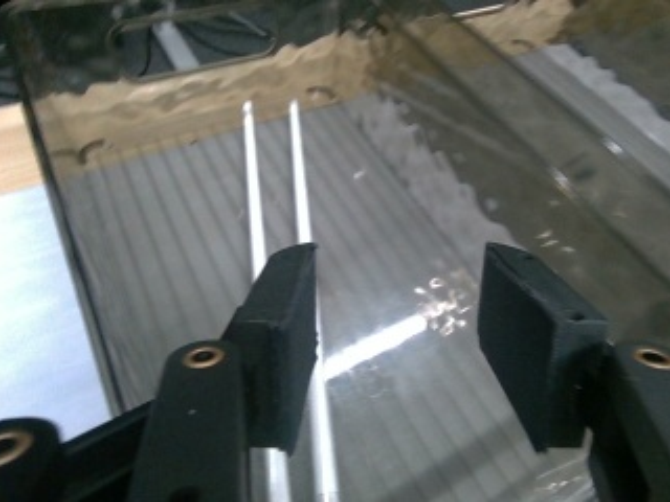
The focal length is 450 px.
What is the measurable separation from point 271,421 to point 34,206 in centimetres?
20.4

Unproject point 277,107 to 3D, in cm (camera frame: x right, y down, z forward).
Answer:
(-3.4, -8.6, 27.2)

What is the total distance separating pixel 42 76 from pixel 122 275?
9.5 cm

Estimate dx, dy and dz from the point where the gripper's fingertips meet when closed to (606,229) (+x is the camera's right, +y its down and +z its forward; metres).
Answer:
(0.075, -0.014, 0.035)

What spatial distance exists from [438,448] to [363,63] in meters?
0.208

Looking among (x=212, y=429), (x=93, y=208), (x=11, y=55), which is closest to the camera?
(x=212, y=429)

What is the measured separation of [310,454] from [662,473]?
132 mm

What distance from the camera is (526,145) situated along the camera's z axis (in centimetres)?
18.5

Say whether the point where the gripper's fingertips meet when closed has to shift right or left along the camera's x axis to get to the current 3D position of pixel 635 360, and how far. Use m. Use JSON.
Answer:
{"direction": "right", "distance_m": 0.028}

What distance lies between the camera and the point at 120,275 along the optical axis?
20.0 cm

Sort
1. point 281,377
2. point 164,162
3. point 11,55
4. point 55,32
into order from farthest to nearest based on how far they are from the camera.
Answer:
point 164,162
point 55,32
point 11,55
point 281,377

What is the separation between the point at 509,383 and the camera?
0.286 ft

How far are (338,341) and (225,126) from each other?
5.67 inches

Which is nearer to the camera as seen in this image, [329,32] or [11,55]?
[11,55]

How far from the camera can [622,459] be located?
2.40 inches

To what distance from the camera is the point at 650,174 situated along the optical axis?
0.275m

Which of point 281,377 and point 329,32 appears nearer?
point 281,377

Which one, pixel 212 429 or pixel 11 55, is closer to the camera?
pixel 212 429

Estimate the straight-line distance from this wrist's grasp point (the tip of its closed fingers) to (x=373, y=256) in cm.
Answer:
10.6

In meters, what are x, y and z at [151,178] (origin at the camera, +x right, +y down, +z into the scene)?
(-0.093, -0.037, 0.234)

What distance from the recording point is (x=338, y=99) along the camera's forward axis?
282 mm

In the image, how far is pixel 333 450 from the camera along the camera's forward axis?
167 millimetres

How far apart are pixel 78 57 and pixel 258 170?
9.4 centimetres

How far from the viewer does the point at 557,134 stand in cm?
18.7

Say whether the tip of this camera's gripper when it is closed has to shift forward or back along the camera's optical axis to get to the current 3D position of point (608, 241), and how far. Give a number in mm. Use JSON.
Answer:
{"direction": "forward", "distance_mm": 35}

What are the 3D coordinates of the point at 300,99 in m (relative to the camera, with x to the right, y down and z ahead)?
(-0.021, -0.093, 0.277)

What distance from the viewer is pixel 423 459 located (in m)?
0.168
